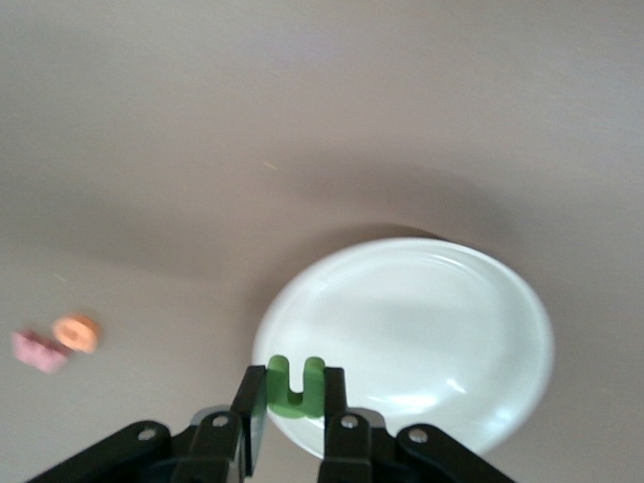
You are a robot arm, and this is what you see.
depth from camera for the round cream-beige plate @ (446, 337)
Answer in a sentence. I'd say 0.29 meters.
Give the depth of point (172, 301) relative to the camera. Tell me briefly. Around 0.29 meters.
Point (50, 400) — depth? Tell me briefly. Roughly 0.32 meters from the viewpoint.
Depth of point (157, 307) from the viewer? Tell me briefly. Maybe 0.29 meters.
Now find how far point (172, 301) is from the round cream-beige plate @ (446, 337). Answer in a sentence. That's roughly 0.20 meters.
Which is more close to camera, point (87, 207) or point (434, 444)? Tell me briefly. Looks like point (434, 444).
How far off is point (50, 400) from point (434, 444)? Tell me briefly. Straight line: 0.34 meters.
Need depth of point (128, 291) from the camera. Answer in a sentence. It's roughly 0.28 meters from the lens.
